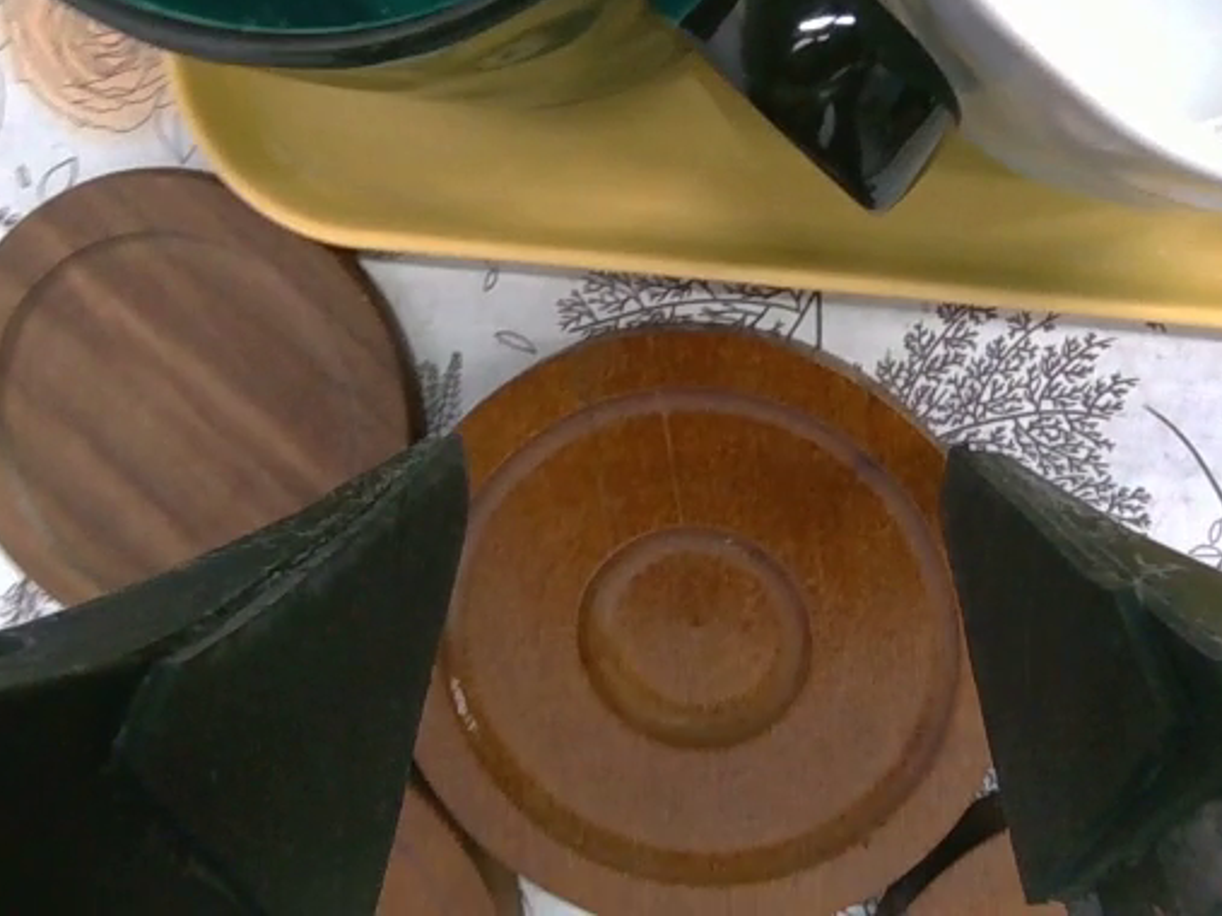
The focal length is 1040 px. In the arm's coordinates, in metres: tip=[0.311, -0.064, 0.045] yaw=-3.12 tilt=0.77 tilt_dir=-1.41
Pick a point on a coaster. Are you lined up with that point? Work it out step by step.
Coaster: pixel (705, 627)
Going straight down, the gripper lands at: (724, 445)
Offset right in the picture ≈ -0.005 m
Offset up in the picture ≈ -0.033 m
Picture right, in the arm's axes = (cos(yaw), sin(yaw)) = (cos(-3.12), sin(-3.12)) = (-1.000, -0.022)
Picture up, in the arm's axes = (-sin(yaw), cos(yaw)) = (0.022, -1.000)
Move = offset right · picture right + offset up · picture up = -0.005 · (-1.000, -0.022) + (-0.033) · (0.022, -1.000) = (0.004, 0.033) m
Goal = tip + move = (0.311, -0.064) + (0.004, 0.033) = (0.315, -0.031) m
Length of the move = √(0.004² + 0.033²) = 0.033 m
Lined up (within 0.02 m)? 0.033 ≥ 0.02, so no
